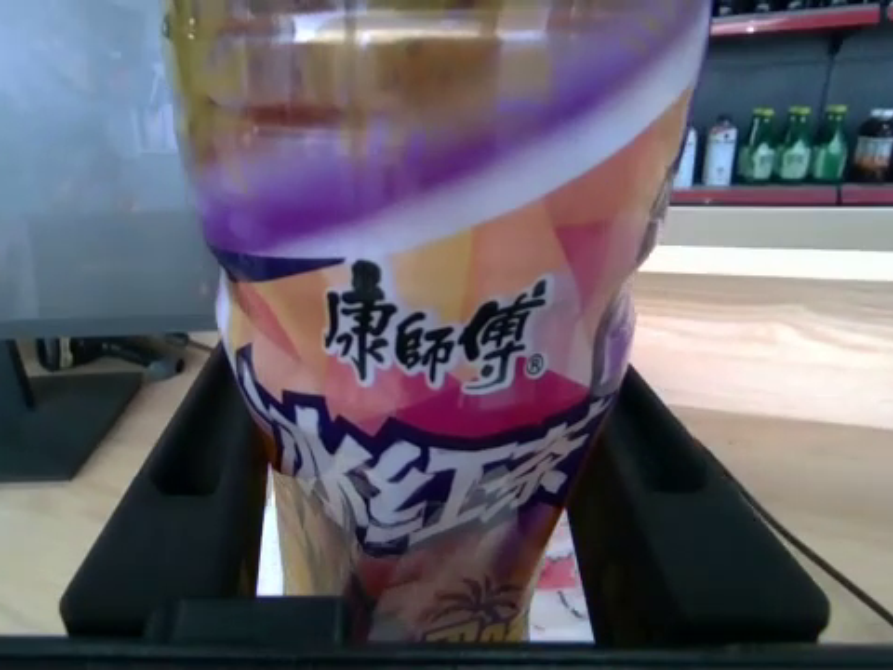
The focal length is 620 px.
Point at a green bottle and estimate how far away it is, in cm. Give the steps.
Position in the image: (795, 157)
Endpoints: (793, 107), (793, 183)
Size in the image = 183 - 107 = 76 px
Actual size: about 19.8 cm
Depth = focal length * actual size / size in the image = 620 * 19.8 / 76 = 161.5 cm
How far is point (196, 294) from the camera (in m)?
0.524
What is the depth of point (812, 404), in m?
0.520
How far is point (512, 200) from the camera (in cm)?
6.1
